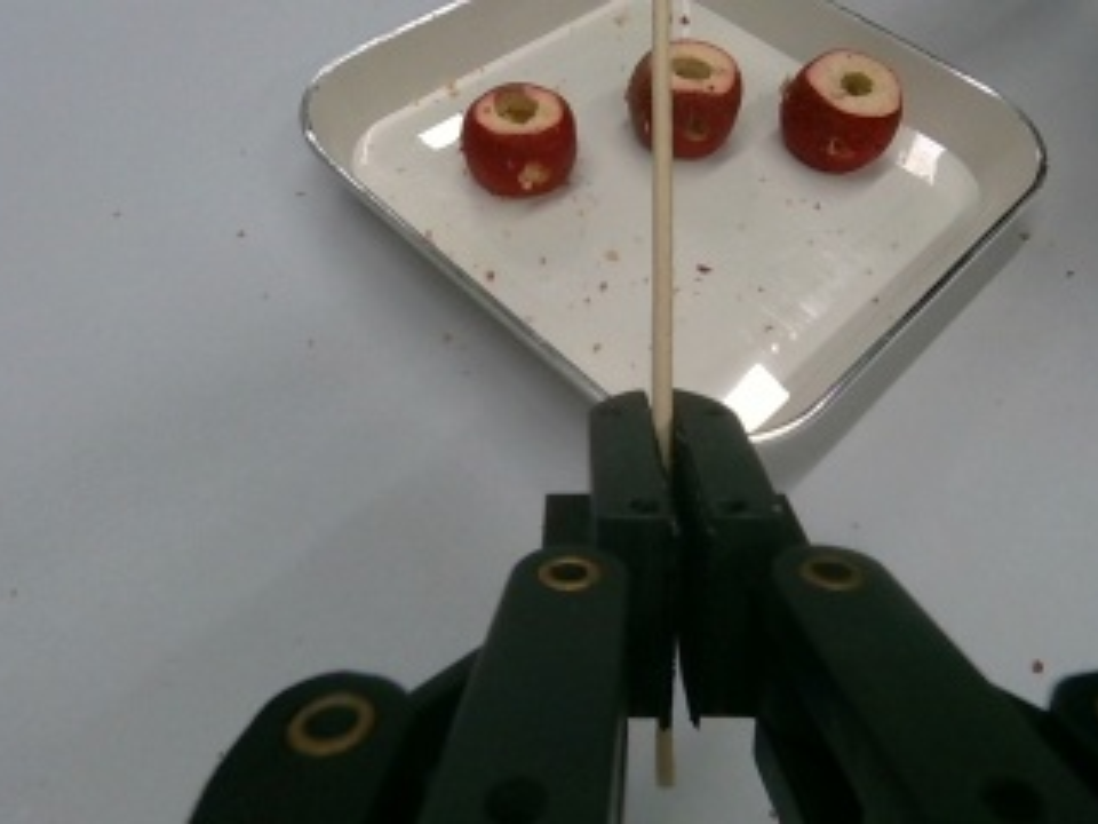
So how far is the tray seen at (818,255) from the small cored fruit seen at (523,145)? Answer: 78 millimetres
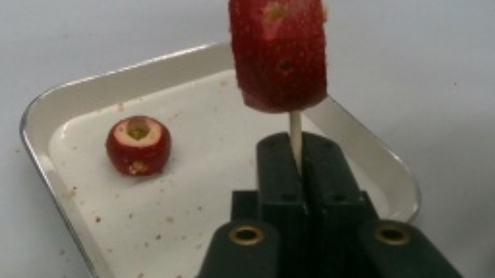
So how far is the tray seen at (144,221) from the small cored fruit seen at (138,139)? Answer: 37 millimetres
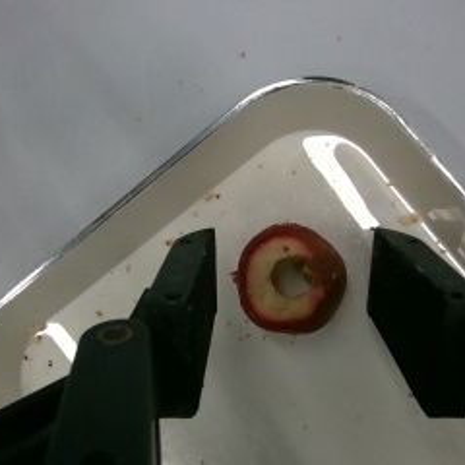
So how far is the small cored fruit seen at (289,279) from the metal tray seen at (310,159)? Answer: 38 millimetres
